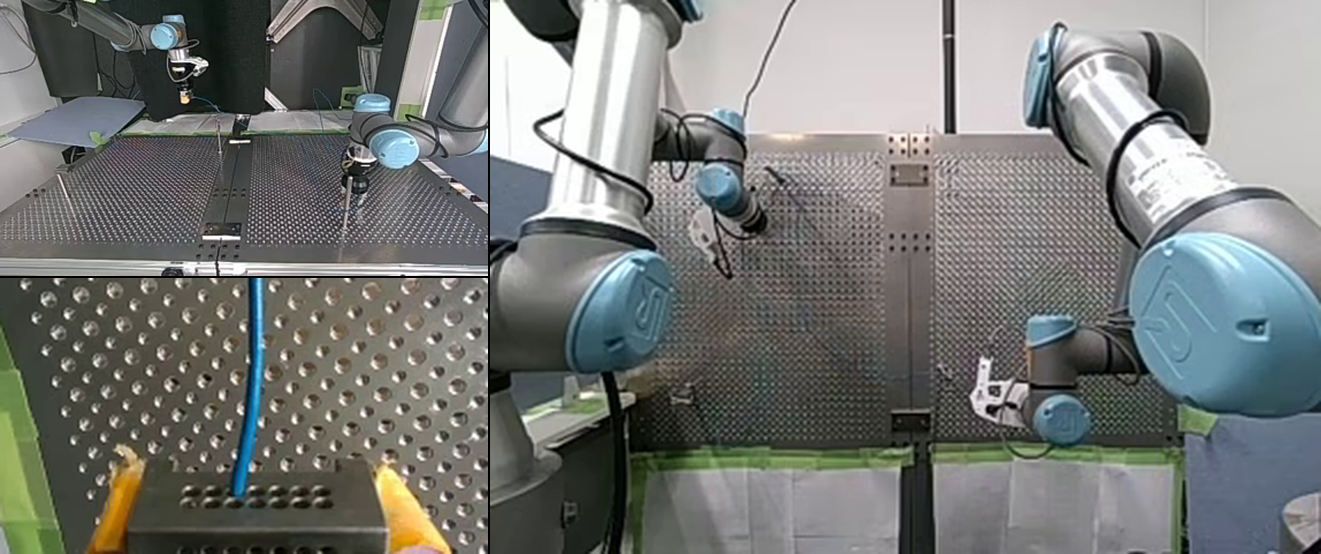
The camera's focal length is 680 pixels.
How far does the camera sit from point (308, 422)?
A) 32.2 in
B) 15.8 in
B

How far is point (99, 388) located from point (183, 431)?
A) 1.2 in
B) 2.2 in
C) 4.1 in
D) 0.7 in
B

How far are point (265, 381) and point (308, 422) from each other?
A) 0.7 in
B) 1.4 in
B

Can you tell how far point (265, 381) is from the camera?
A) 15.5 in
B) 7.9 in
A

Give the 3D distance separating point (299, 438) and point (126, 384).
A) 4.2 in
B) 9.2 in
A

